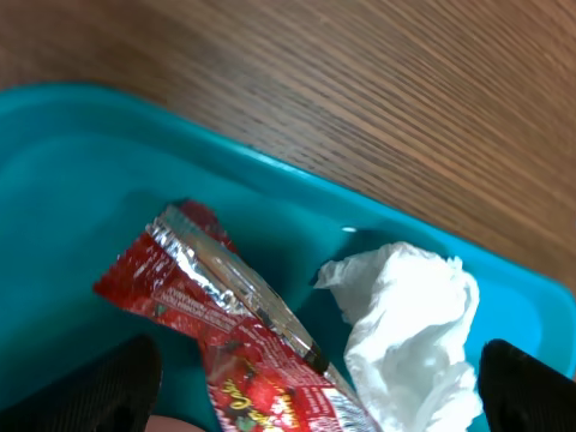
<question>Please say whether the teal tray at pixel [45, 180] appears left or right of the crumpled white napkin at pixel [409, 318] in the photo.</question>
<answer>left</answer>
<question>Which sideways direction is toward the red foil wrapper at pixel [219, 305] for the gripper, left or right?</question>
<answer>left</answer>
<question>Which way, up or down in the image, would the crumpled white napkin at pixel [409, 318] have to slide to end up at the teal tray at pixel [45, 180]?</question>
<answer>up</answer>
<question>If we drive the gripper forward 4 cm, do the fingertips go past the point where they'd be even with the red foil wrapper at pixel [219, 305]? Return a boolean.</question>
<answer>true</answer>
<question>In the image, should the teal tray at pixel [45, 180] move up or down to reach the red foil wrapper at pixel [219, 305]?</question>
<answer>down</answer>
